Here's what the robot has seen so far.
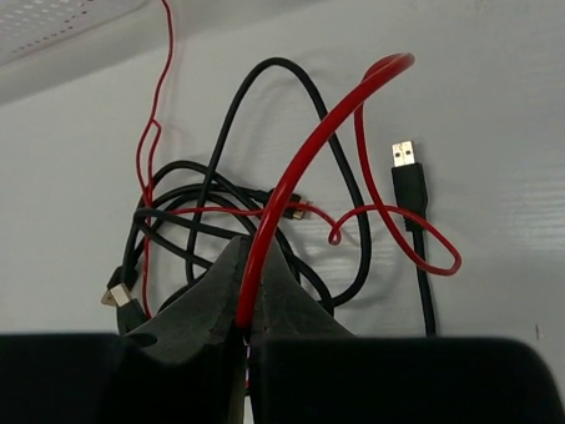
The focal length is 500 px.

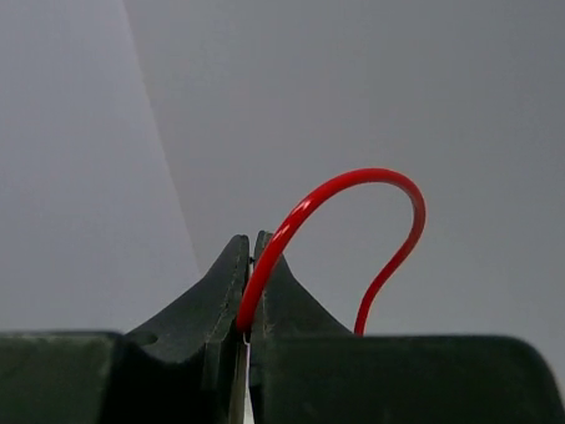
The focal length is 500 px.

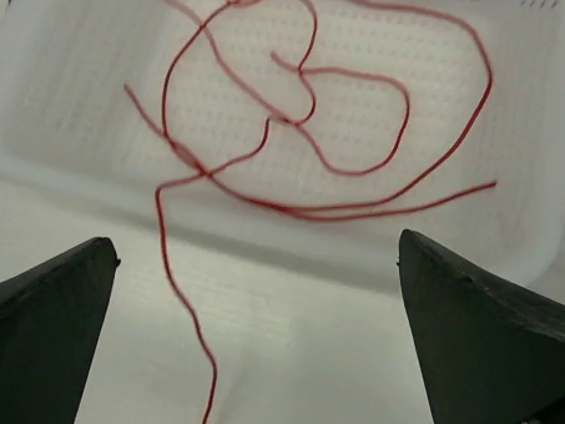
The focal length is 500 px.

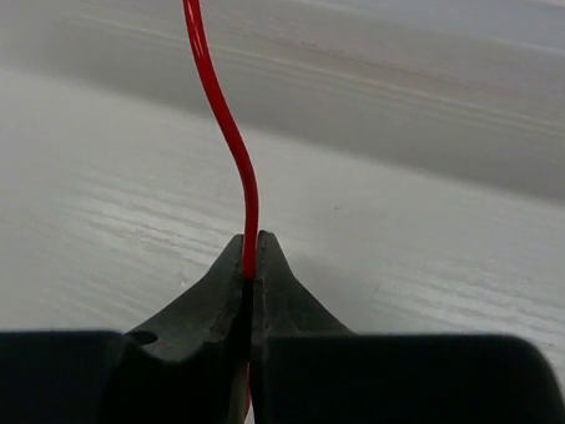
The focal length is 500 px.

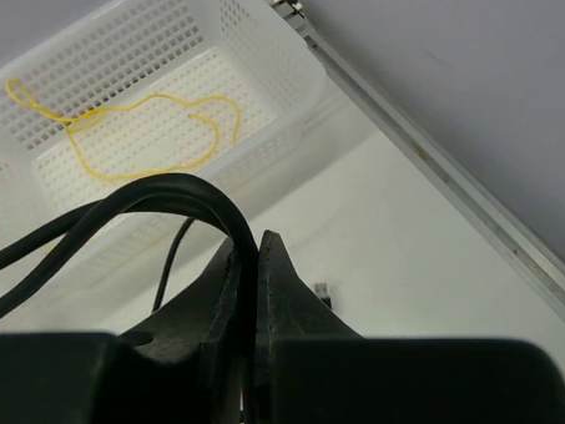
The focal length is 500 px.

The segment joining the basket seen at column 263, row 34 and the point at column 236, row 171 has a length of 14.3 centimeters.
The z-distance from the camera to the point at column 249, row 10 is 48.2 centimeters.
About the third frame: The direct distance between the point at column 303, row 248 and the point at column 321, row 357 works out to 11.6 centimeters.
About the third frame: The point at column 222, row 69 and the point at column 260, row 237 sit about 20.3 centimeters from each other.
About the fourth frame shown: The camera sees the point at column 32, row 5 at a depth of 22.2 centimeters.
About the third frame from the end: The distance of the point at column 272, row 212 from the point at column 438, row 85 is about 15.7 centimeters.
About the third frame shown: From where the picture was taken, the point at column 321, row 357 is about 33.6 centimeters away.
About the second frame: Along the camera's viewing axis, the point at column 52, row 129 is 66.2 centimeters out.
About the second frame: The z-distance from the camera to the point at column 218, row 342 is 7.5 centimeters.
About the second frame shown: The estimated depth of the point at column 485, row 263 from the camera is 43.4 centimeters.
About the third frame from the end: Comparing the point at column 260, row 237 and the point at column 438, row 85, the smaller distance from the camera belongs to the point at column 260, row 237.
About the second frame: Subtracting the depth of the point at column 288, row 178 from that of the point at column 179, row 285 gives 24.5 centimeters.
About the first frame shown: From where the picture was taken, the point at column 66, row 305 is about 38.6 centimeters away.
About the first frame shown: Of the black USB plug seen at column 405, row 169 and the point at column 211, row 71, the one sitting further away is the point at column 211, row 71.
